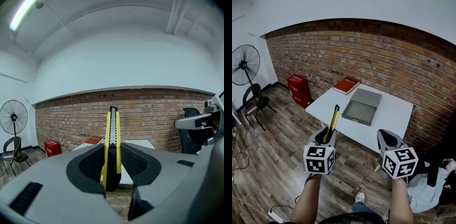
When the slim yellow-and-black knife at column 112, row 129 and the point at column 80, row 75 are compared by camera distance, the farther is the point at column 80, row 75.
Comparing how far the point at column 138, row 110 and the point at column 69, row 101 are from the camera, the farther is the point at column 69, row 101.
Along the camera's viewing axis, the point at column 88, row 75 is 32.1 inches out.
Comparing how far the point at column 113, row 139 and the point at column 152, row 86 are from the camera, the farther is the point at column 152, row 86.
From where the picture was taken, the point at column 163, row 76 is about 25.0 inches away.
